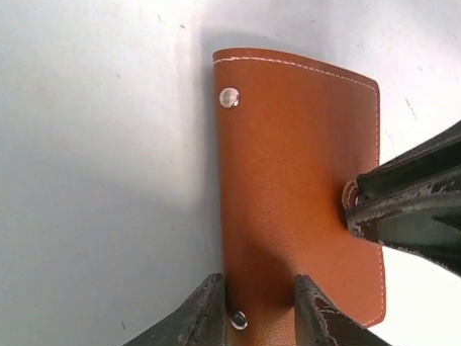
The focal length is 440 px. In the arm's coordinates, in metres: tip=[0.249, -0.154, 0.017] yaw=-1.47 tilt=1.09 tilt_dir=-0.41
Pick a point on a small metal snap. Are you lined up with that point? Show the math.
Small metal snap: at (229, 96)
Where the gripper would land if lowered vertically: (258, 284)
Gap right in the picture ≈ -0.013 m
Gap up in the picture ≈ 0.062 m
Picture right, in the arm's axes = (cos(yaw), sin(yaw)) = (cos(-1.47), sin(-1.47)) = (0.101, -0.995)
Picture up, in the arm's axes = (-sin(yaw), cos(yaw)) = (0.995, 0.101)
Move = gap right × picture right + gap up × picture up = -0.013 × (0.101, -0.995) + 0.062 × (0.995, 0.101) = (0.060, 0.019) m
Target = tip + move = (0.249, -0.154) + (0.060, 0.019) = (0.309, -0.135) m
Length of the move = √(0.060² + 0.019²) = 0.063 m
Lined up (within 0.02 m)? 0.063 ≥ 0.02, so no
